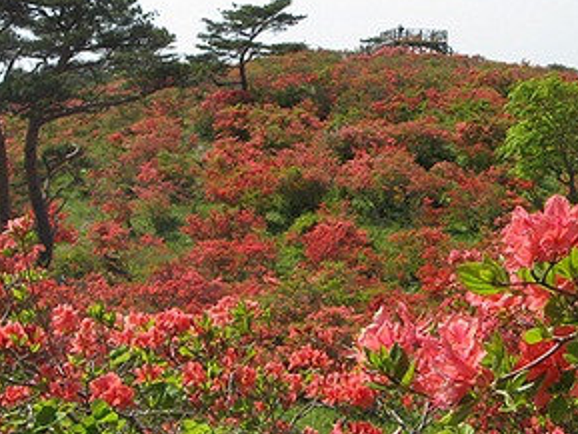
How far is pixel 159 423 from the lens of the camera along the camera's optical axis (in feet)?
7.93

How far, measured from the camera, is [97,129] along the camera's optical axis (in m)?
21.3

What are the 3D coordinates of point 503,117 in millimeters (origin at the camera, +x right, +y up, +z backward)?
(5642, 2635, -16032)

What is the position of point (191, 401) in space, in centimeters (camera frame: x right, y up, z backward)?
(-35, -68, -242)

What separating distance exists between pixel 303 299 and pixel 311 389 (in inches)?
238

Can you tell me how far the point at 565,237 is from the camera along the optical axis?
1056 mm

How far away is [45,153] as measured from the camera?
17.7 metres

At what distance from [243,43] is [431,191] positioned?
1151 centimetres

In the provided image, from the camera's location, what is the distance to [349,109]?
1880 cm

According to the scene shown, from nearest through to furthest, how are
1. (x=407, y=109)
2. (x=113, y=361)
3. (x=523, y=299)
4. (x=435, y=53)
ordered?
(x=523, y=299) < (x=113, y=361) < (x=407, y=109) < (x=435, y=53)

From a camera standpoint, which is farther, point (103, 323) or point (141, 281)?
point (141, 281)

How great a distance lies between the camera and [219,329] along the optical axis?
2.53 metres

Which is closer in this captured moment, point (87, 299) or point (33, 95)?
point (87, 299)

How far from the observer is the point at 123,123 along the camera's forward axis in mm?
21467

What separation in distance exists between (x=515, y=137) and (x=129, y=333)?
1274 cm

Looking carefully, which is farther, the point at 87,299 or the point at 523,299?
the point at 87,299

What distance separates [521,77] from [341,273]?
1363cm

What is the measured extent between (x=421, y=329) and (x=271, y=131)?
16.1m

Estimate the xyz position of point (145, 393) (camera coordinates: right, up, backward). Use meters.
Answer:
(-0.52, -0.64, -2.42)

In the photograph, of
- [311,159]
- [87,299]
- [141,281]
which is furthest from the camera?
[311,159]

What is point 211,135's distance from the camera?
1949 cm

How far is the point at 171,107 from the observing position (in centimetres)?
2255

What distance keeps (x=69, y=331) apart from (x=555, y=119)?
1257 cm
